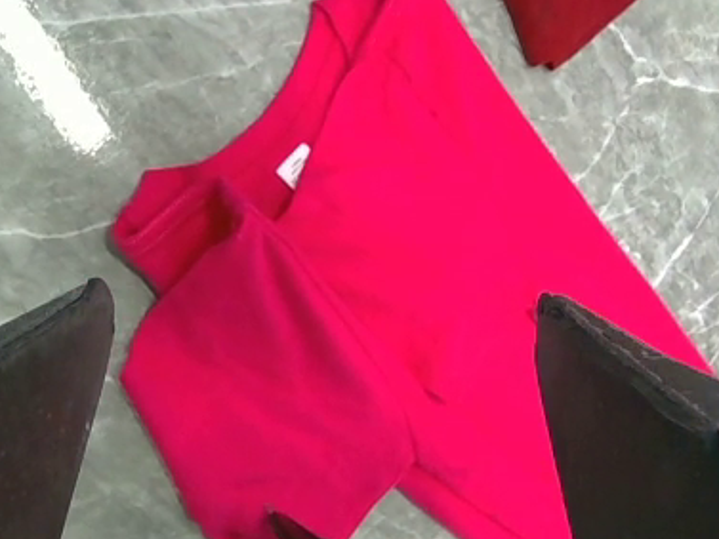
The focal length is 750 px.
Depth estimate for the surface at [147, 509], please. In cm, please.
41.8 centimeters

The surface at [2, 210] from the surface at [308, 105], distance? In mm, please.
173 millimeters

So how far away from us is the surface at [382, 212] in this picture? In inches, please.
18.0 inches

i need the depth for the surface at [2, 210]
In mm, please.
361 millimeters

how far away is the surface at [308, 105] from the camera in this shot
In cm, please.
42.9 centimeters

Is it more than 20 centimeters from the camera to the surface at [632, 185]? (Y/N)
Y

